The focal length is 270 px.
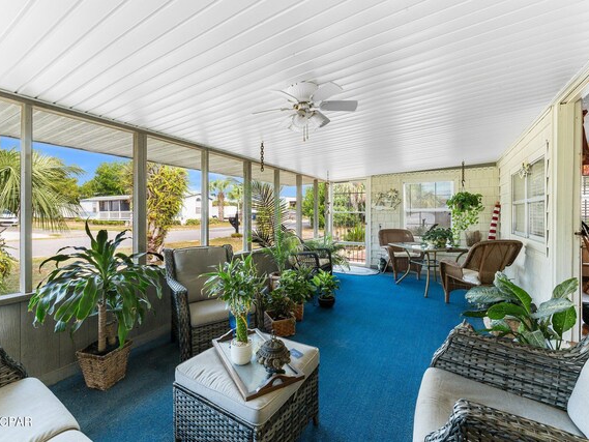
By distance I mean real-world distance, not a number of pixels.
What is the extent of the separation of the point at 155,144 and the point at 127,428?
2.90m

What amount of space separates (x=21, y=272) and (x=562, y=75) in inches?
175

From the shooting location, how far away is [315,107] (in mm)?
2102

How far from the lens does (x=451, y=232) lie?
4778 millimetres

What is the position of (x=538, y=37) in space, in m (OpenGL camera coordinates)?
(1.37, 1.03, -1.57)

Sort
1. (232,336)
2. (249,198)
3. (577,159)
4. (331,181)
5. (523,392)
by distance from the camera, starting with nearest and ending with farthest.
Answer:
1. (523,392)
2. (232,336)
3. (577,159)
4. (249,198)
5. (331,181)

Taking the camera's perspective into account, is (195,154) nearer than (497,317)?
No

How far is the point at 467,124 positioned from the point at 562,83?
93cm

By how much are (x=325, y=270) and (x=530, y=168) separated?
10.4 ft

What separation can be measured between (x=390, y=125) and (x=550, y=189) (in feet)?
5.42

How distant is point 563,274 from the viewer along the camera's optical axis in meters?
2.51

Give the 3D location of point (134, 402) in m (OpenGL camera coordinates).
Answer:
(-1.16, -1.30, -1.95)

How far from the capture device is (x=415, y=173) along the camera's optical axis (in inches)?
239

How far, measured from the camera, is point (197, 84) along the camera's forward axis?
2.06 meters

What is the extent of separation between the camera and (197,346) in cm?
243

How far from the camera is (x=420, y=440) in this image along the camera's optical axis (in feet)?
3.42

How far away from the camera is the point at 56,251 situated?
2461mm

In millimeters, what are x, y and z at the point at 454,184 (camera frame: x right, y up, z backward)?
(3279, 740, -5694)

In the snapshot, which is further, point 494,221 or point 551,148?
point 494,221

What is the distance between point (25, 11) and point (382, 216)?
6243mm

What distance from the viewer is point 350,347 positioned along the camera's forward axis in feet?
9.11

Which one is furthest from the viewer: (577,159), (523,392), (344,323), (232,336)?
(344,323)

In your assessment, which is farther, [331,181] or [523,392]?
[331,181]
